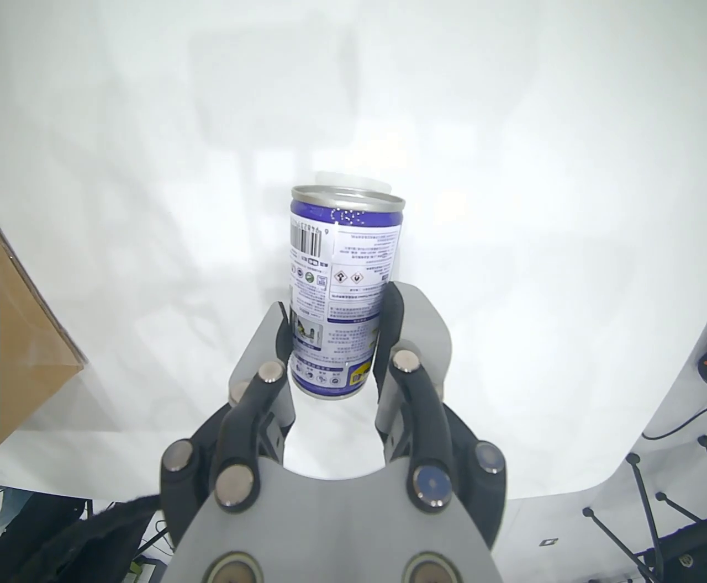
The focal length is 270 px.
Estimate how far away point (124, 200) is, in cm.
13.2
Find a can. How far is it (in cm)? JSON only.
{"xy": [344, 233], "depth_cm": 8.7}
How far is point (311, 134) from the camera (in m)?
0.116
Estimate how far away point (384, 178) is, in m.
0.124
